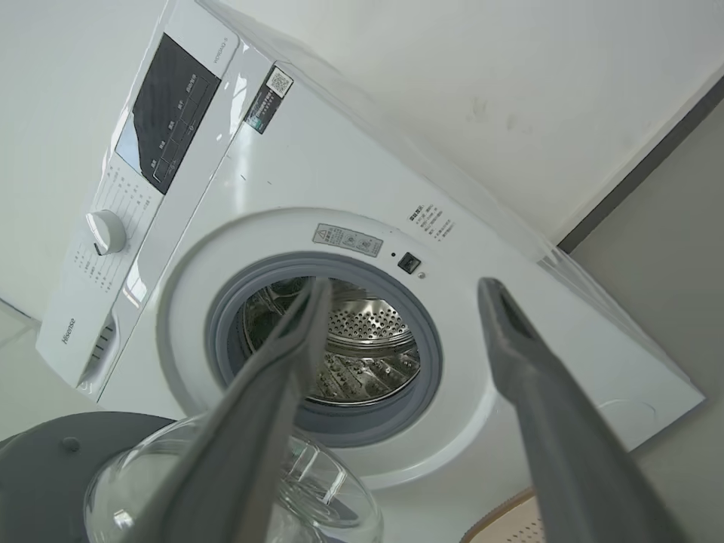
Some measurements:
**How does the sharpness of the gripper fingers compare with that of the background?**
The gripper fingers are blurred, whereas the background appears sharper.

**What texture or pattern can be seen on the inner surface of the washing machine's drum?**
The shiny metal surface is perforated with many small holes.

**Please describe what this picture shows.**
The picture shows a tilted view of a white front-loading washing machine with its round door open and its metal drum visible, with two grey gripper fingers in the foreground.

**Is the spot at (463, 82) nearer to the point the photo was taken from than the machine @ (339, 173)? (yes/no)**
No

